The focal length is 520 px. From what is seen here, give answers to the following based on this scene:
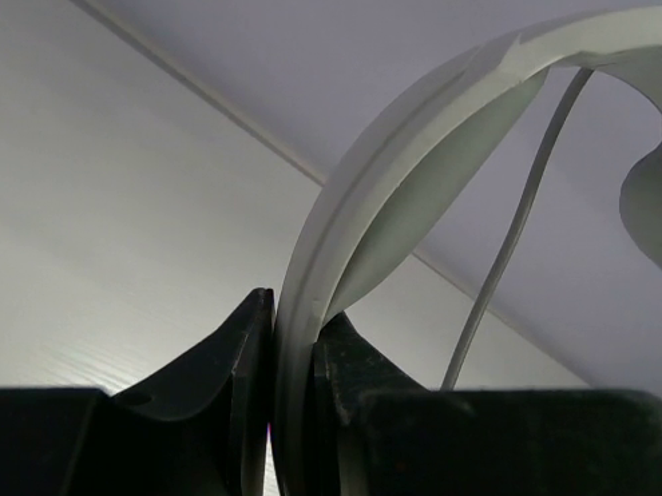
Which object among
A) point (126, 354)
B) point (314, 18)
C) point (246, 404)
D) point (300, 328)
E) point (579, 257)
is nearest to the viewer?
point (246, 404)

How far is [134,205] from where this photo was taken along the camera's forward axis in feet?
1.56

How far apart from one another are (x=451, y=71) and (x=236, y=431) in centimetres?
8.6

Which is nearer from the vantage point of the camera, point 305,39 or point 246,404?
point 246,404

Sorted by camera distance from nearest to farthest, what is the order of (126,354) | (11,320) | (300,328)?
1. (300,328)
2. (11,320)
3. (126,354)

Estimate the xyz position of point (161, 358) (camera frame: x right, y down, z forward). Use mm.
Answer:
(-145, 95, 443)

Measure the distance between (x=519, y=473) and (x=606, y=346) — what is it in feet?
2.92

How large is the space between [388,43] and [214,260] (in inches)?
10.49

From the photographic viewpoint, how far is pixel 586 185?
1.879 ft

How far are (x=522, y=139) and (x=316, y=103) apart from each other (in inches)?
8.70

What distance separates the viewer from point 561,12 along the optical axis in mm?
434

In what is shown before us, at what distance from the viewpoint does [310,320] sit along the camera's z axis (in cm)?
10.7

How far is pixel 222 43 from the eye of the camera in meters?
0.54

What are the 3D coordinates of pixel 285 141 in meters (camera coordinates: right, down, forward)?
(-0.055, -0.128, 0.625)

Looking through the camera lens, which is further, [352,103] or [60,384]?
[352,103]

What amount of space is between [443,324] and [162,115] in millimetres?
434

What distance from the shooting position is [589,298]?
0.73 meters

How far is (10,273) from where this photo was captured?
0.39 m

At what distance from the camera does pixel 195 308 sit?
1.573 feet

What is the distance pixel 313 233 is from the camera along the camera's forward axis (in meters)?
0.11

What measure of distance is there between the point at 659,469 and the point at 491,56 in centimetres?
9.6

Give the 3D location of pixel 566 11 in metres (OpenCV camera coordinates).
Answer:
(0.194, -0.195, 0.432)

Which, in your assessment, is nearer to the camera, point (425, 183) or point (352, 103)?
point (425, 183)
